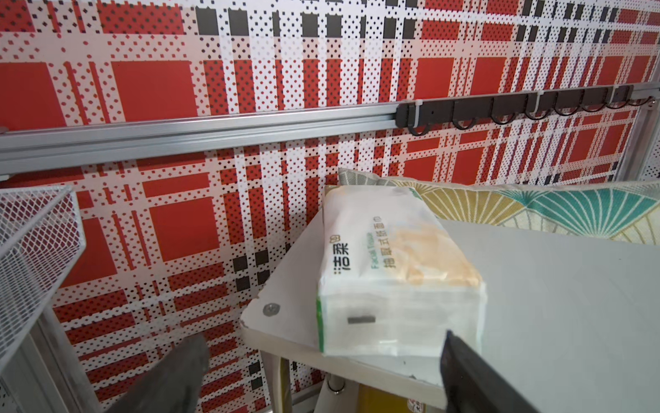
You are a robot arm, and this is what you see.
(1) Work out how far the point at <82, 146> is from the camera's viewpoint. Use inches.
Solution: 9.5 inches
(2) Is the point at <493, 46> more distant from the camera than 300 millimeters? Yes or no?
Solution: yes
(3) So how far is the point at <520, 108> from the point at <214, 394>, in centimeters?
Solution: 66.2 centimeters
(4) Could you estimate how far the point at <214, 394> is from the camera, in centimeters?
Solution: 46.7 centimeters
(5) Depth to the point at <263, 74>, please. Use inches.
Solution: 12.1 inches
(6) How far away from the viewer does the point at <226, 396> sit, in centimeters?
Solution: 47.9 centimeters
